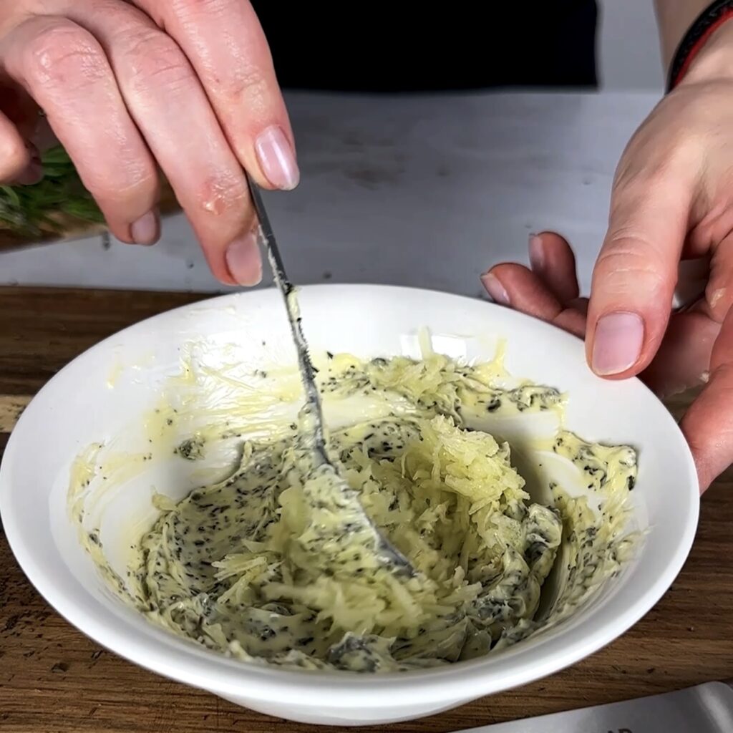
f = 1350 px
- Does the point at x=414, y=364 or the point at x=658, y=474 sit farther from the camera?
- the point at x=414, y=364
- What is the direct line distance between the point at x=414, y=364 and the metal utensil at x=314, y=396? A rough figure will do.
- ~4 centimetres
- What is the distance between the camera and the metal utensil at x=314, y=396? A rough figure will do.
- ~36 centimetres
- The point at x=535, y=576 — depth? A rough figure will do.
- ~33 centimetres
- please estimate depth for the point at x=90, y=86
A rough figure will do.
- ~34 centimetres
